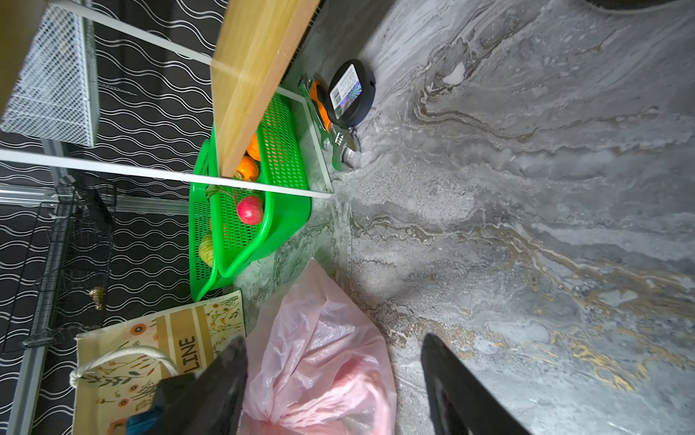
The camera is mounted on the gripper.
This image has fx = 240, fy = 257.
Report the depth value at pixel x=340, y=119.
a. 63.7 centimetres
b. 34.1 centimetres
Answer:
b
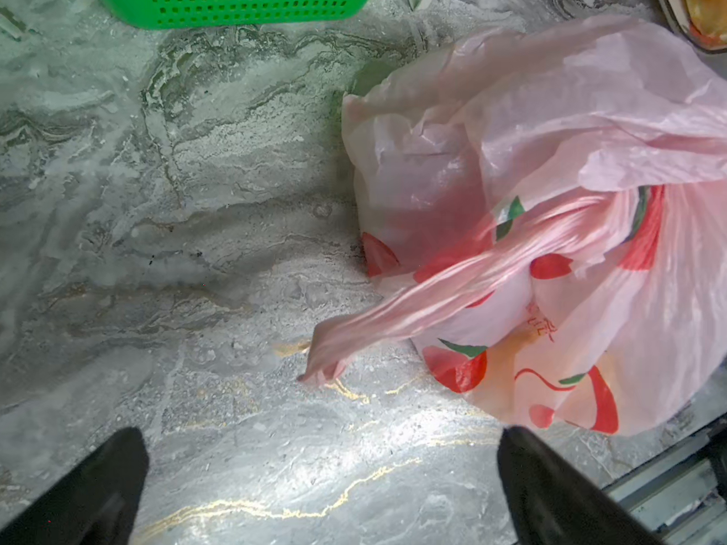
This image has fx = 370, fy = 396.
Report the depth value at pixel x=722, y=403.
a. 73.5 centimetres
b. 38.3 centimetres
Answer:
b
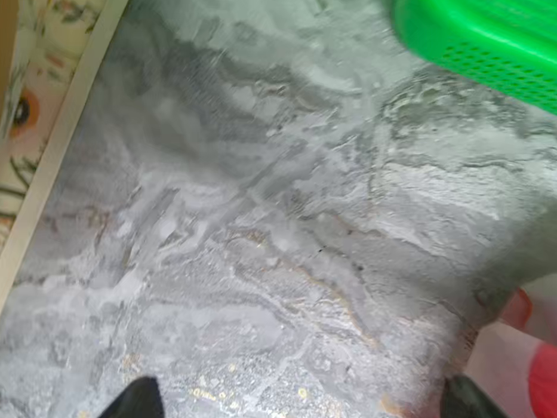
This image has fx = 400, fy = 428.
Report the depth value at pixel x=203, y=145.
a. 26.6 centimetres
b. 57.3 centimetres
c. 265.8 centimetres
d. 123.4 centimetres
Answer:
a
